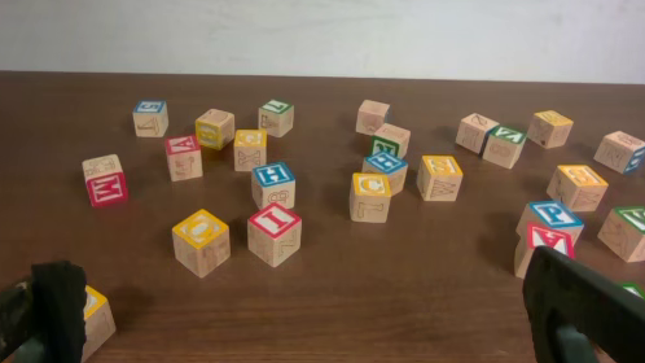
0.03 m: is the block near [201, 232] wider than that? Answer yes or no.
yes

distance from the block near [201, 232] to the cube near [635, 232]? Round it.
0.33 m

